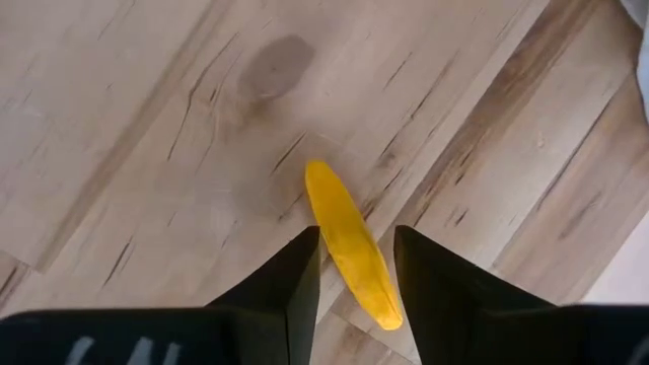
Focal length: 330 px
How long is the small yellow plastic banana, as best you can tell? Use cm.
6.7

Set the gripper width for the small yellow plastic banana: how wide is it? Use cm.
1.5

